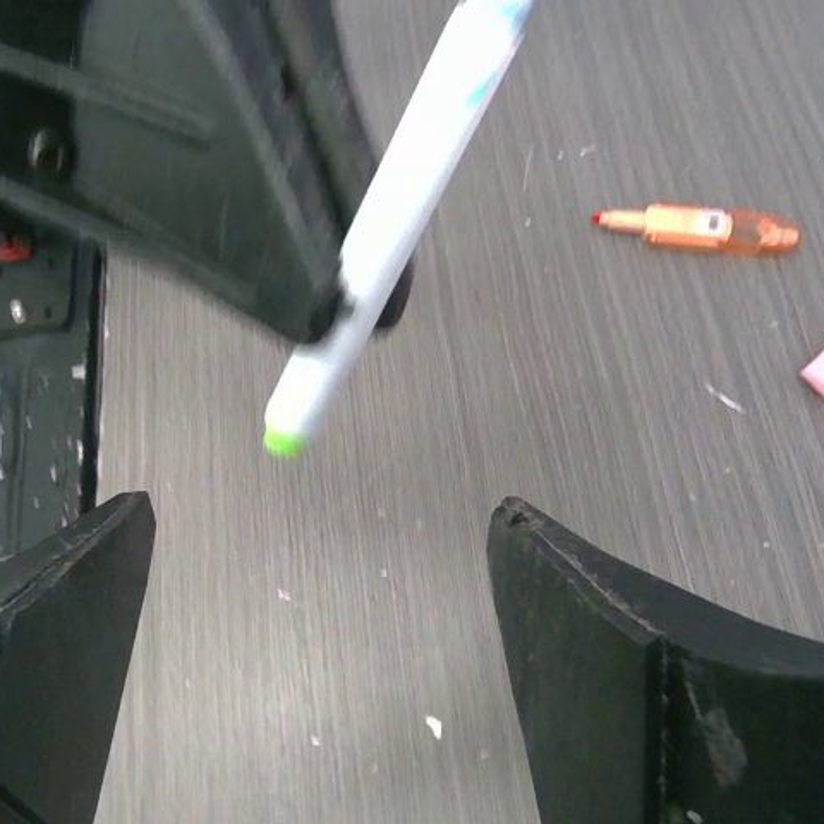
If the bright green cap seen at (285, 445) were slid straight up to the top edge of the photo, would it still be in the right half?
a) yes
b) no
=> b
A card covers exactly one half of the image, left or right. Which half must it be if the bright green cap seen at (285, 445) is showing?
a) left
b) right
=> b
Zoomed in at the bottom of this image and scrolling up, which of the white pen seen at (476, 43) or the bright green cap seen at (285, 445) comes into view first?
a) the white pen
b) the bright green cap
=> b
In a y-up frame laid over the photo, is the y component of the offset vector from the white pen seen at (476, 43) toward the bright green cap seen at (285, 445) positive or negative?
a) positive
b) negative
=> b
